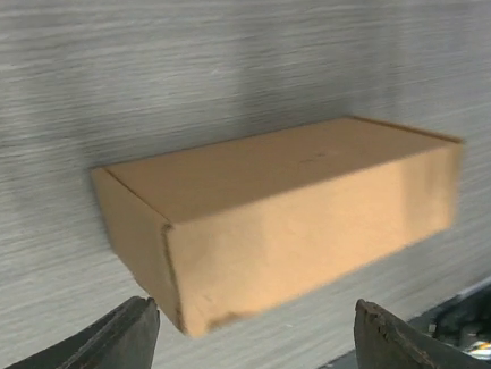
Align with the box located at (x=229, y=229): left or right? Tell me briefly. In this image, the box located at (x=229, y=229) sits on the gripper's left.
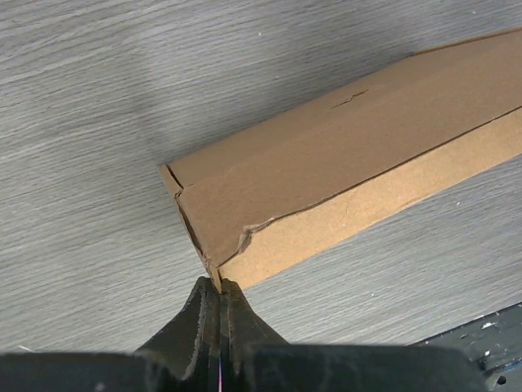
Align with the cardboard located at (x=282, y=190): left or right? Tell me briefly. In this image, the cardboard located at (x=282, y=190) sits on the gripper's right.
